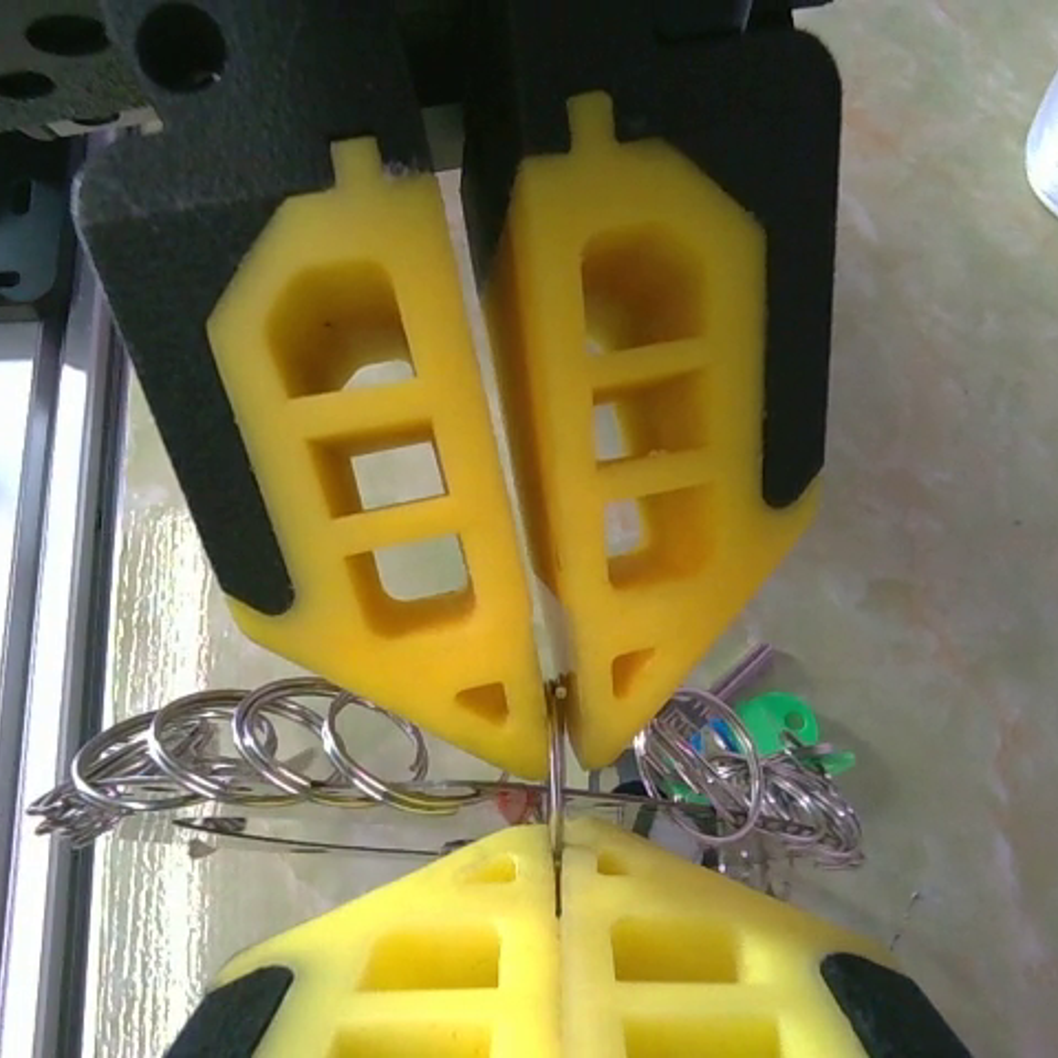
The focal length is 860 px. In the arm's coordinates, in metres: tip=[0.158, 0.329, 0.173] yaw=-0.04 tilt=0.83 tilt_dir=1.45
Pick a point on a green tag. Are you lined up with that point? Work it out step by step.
Green tag: pixel (781, 730)
Spot straight below the gripper: (509, 882)
Error right in the picture ≈ 0.079 m
Error up in the picture ≈ 0.039 m
Picture right, in the arm's axes = (cos(yaw), sin(yaw)) = (cos(-0.04), sin(-0.04)) = (0.999, -0.040)
Picture up, in the arm's axes = (-sin(yaw), cos(yaw)) = (0.040, 0.999)
Move = error right × picture right + error up × picture up = 0.079 × (0.999, -0.040) + 0.039 × (0.040, 0.999) = (0.080, 0.036) m
New position = tip + move = (0.158, 0.329) + (0.080, 0.036) = (0.238, 0.365) m
Length of the move = √(0.080² + 0.036²) = 0.088 m
Lined up (within 0.02 m)? 0.088 ≥ 0.02, so no
